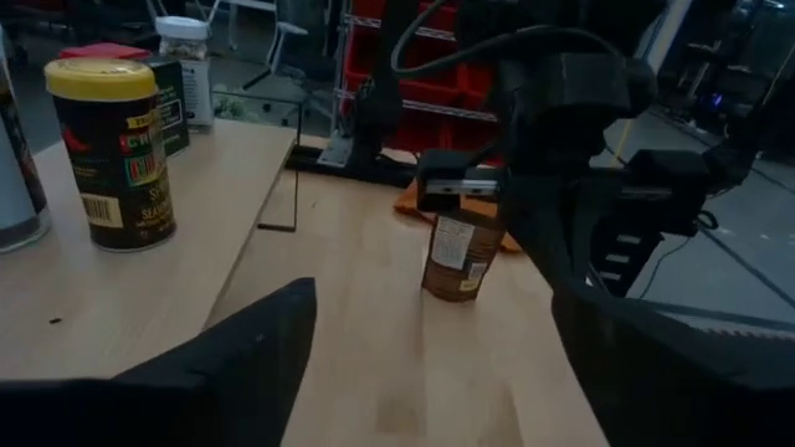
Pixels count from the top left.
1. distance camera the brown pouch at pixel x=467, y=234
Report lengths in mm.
about 444 millimeters
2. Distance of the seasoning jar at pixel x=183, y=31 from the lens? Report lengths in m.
about 0.376 meters
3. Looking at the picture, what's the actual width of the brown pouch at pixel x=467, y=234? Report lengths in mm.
about 73 millimeters
